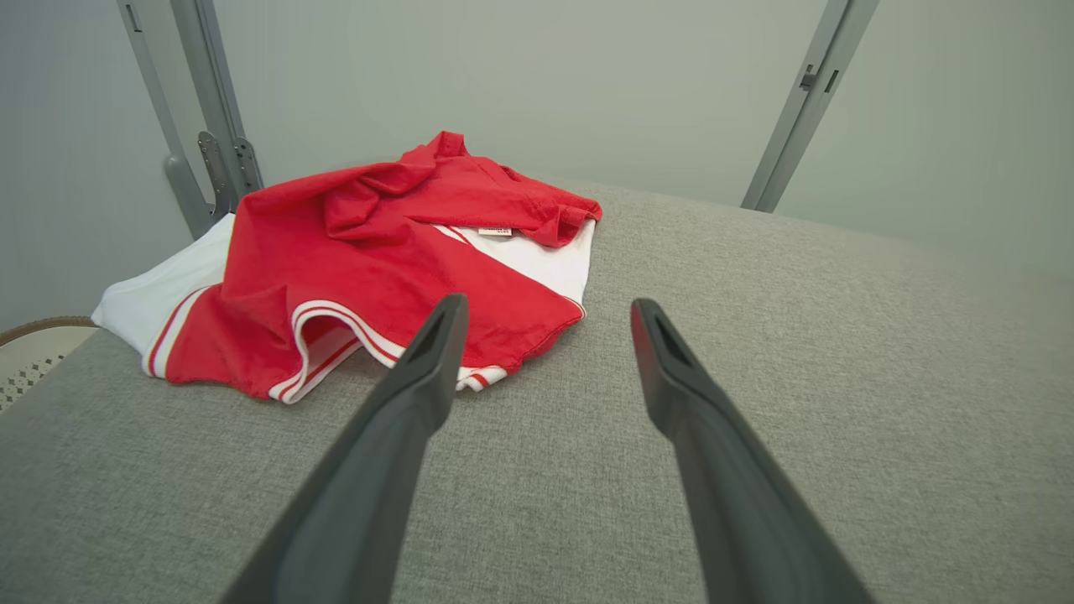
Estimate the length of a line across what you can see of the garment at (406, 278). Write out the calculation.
Real span ≈ 28.9 cm
Edges: (141, 363), (602, 216)
Span in the image = √((602 − 141)² + (363 − 216)²) = 484 px
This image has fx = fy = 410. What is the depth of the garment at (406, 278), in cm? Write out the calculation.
Depth = focal length × real span ÷ span in the image = 410 × 28.9 ÷ 484 = 24.5 cm
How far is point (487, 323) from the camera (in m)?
0.206
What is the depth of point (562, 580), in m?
0.143
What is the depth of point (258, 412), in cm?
17.8
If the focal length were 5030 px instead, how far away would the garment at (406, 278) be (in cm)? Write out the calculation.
Depth = focal length × real span ÷ span in the image = 5030 × 28.9 ÷ 484 = 300.3 cm
